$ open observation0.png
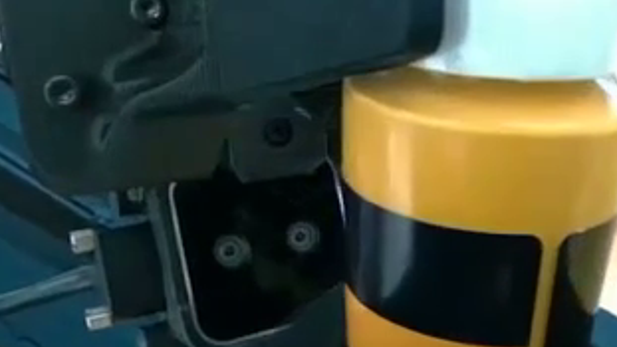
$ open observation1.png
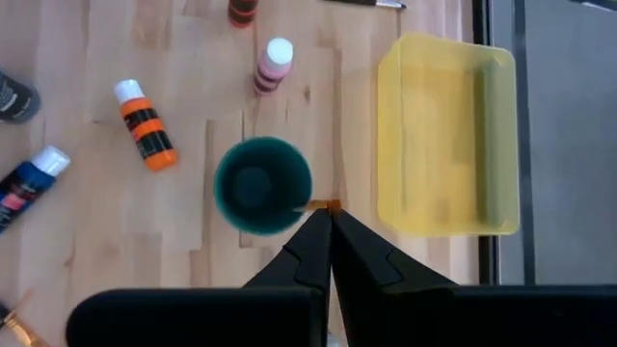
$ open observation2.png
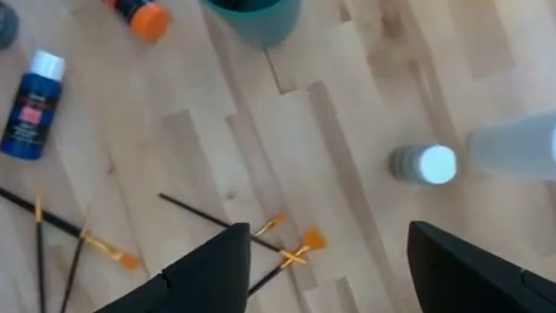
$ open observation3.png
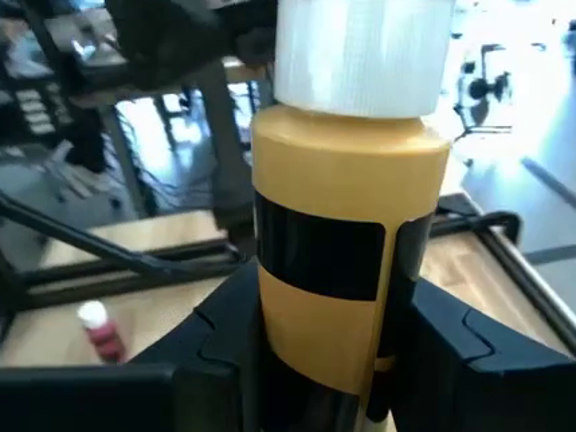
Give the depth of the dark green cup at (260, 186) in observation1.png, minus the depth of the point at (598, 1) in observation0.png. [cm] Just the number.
32.6
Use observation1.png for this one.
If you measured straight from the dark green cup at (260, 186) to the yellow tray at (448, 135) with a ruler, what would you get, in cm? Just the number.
29.6
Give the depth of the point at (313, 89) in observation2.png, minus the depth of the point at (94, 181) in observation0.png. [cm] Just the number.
27.5
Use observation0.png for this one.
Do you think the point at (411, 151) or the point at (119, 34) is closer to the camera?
point at (411, 151)
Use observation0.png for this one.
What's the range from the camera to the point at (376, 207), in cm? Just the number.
7.3
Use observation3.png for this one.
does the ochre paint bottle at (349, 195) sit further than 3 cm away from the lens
yes
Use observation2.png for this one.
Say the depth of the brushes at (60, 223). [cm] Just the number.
39.0
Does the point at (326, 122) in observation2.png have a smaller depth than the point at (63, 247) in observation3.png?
yes
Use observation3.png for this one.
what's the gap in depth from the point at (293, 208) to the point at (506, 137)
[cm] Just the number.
247.4
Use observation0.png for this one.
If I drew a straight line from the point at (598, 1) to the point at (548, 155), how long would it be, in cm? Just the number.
1.6
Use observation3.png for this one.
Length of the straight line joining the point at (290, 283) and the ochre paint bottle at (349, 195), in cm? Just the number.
2.0
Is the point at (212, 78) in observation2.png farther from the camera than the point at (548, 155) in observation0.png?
yes
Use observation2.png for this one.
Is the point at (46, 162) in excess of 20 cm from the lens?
yes
